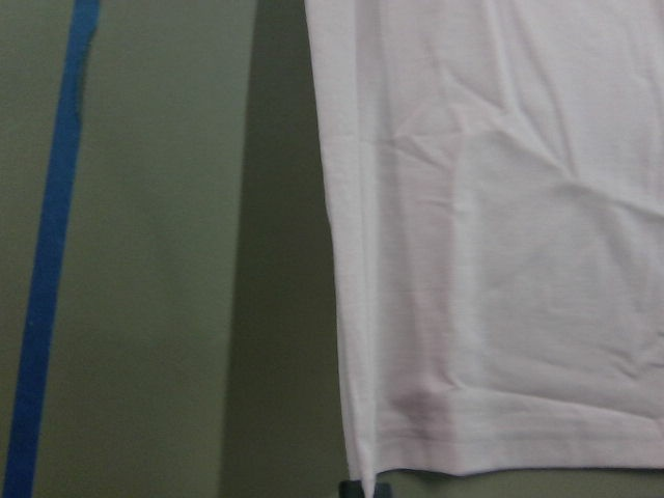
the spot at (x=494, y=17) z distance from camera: 0.24 metres.
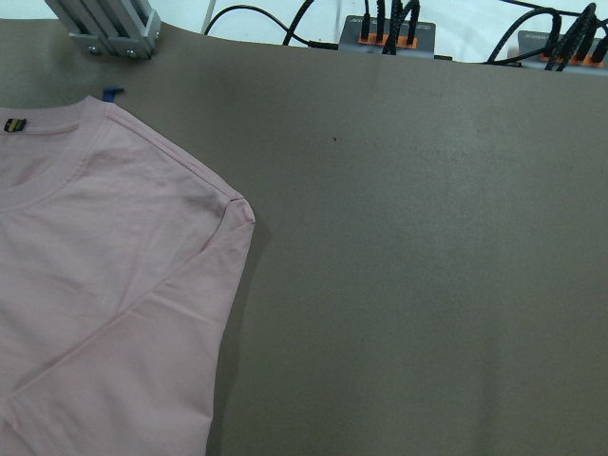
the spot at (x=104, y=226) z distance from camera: 0.32 metres.
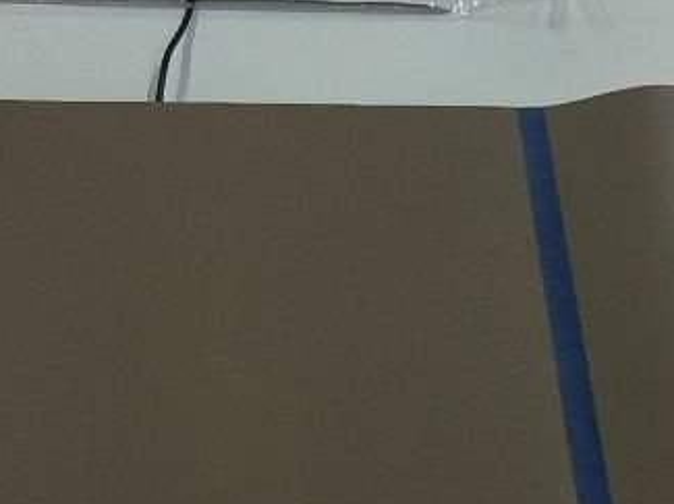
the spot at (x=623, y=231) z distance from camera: 0.33 metres.
